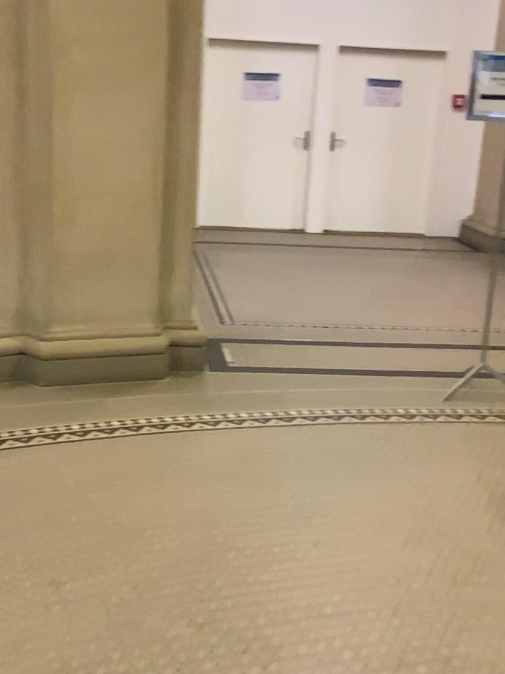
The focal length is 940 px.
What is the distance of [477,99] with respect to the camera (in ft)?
15.7

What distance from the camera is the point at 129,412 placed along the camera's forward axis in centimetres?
441

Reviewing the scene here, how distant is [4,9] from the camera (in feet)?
14.7

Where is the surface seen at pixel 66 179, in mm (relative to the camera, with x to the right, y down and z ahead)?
(-922, -781, 4656)

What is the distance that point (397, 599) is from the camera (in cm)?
293

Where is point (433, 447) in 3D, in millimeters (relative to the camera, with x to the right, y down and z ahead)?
(804, 494, 4232)

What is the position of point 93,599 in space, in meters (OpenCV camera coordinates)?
(-0.47, 0.78, 2.81)

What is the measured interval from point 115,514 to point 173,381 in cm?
157

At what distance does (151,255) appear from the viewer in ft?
16.1

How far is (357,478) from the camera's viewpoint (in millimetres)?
3835

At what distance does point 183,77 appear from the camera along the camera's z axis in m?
4.87

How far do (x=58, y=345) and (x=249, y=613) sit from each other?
2.39 m

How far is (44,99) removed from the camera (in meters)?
4.55

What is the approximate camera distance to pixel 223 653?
260cm
